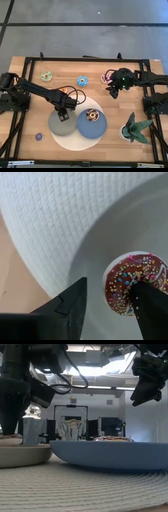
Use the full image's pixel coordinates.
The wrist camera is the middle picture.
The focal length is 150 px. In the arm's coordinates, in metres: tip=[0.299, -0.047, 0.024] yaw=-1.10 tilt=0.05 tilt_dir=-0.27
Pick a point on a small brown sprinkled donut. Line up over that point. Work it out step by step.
Small brown sprinkled donut: at (120, 280)
Going straight down, the gripper lands at: (105, 283)
Offset right in the image ≈ 0.008 m
Offset up in the image ≈ 0.008 m
Image right, in the arm's axes = (cos(yaw), sin(yaw)) = (cos(-1.10), sin(-1.10)) = (0.454, -0.891)
Image up, in the arm's axes = (-sin(yaw), cos(yaw)) = (0.891, 0.454)
Move = offset right * image right + offset up * image up = 0.008 * (0.454, -0.891) + 0.008 * (0.891, 0.454) = (0.011, -0.003) m
New position = tip + move = (0.299, -0.047) + (0.011, -0.003) = (0.310, -0.050) m
Distance to move = sqrt(0.011^2 + (-0.003)^2) = 0.011 m
Lined up before the move (within 0.02 m)? 0.011 < 0.02, so yes
